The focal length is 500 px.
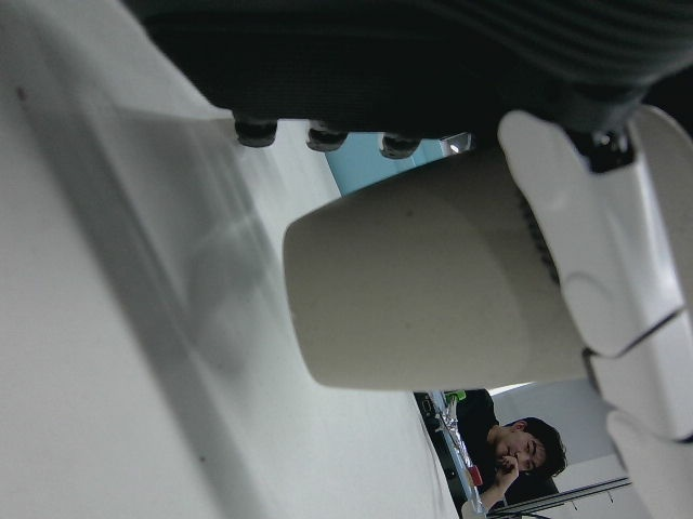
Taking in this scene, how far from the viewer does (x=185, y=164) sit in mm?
178

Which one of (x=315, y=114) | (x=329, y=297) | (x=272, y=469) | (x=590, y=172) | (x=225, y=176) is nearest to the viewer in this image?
(x=590, y=172)

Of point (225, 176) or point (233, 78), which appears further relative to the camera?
point (225, 176)

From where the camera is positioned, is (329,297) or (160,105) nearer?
(329,297)

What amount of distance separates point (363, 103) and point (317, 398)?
0.571 feet

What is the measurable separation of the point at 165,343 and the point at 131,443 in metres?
0.03

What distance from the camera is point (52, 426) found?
0.287 feet

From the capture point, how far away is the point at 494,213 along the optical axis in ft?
0.35

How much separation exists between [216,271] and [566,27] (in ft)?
0.45

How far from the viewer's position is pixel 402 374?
0.12m

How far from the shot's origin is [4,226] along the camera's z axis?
0.300 feet

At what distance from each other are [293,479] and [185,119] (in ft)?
0.46

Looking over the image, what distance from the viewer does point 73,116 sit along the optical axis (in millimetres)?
123

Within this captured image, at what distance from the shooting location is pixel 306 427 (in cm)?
21.0

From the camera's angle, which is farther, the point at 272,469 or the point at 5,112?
the point at 272,469

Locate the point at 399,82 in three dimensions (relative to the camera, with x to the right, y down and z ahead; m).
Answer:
(0.009, -0.032, 0.091)

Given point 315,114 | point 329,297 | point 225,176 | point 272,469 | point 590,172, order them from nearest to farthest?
point 590,172 < point 315,114 < point 329,297 < point 272,469 < point 225,176

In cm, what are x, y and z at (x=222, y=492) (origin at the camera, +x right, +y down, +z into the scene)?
(-3.3, 6.2, 13.3)

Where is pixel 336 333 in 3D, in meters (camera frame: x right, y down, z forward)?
(-0.003, 0.018, 0.120)

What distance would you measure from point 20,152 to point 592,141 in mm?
106

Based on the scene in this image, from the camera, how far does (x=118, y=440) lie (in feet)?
0.34

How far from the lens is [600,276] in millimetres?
79

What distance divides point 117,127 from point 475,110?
100 mm
